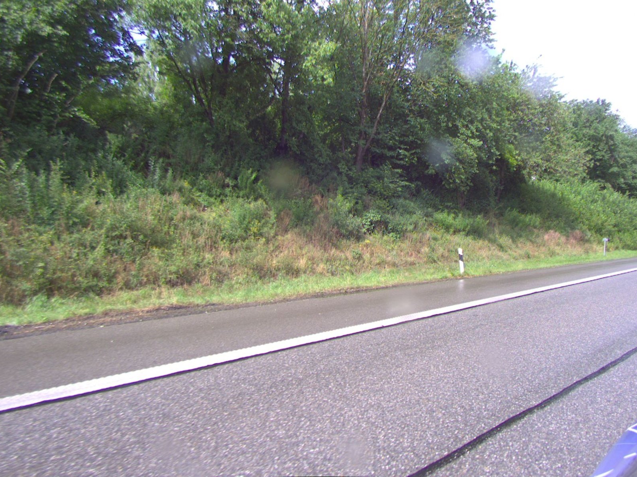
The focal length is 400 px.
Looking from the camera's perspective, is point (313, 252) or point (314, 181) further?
point (314, 181)

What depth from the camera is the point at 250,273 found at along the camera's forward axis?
39.6 ft

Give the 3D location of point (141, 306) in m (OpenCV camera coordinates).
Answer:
(-3.51, 1.30, 7.91)

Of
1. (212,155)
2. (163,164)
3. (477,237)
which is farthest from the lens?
(477,237)

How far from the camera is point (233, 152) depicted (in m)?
16.9

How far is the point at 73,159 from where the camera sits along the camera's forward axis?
41.7ft

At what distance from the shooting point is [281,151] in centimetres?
1968

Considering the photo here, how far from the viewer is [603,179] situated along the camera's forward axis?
47354mm

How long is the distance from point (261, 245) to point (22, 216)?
6.51 m

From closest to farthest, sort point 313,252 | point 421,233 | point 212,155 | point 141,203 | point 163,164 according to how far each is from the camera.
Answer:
1. point 141,203
2. point 163,164
3. point 313,252
4. point 212,155
5. point 421,233

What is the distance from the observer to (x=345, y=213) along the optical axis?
54.6ft

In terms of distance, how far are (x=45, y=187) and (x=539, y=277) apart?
1524 cm

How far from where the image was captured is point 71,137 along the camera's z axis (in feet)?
43.7

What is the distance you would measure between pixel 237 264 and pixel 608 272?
14484mm

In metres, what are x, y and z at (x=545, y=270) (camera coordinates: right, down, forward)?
(9.65, 1.29, 16.67)

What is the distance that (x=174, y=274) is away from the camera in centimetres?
1065

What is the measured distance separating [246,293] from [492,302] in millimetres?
6287

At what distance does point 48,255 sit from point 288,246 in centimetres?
718

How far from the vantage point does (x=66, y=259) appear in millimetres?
9443

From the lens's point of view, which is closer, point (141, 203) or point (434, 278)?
point (141, 203)

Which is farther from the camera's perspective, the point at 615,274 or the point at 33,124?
the point at 615,274

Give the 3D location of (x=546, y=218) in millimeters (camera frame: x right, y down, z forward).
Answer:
(18602, -1544, 31920)

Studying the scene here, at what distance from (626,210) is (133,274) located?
45151 millimetres
